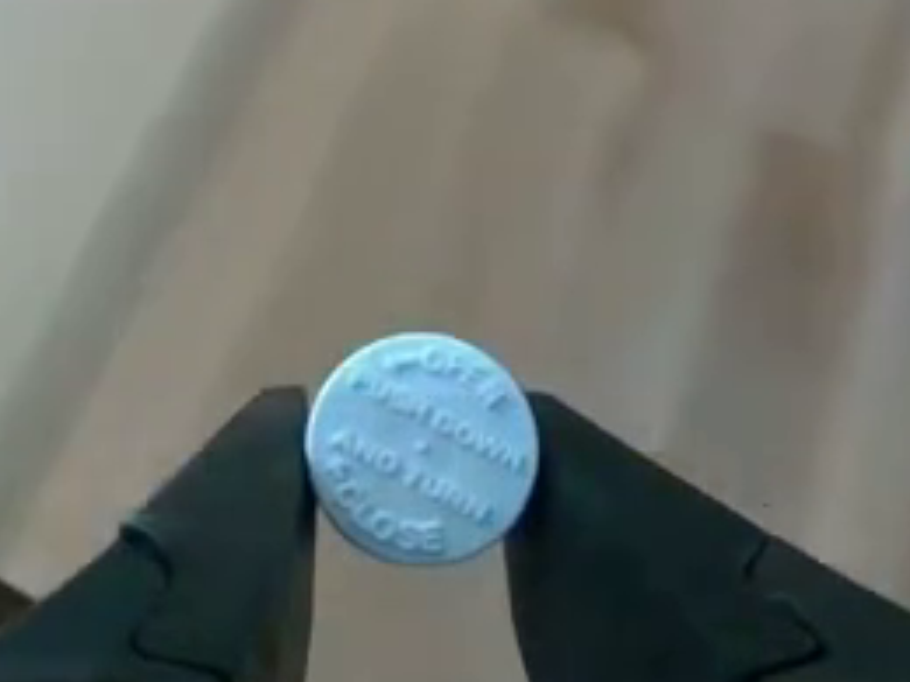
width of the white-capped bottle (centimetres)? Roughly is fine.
2cm
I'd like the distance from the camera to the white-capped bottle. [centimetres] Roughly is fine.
9cm
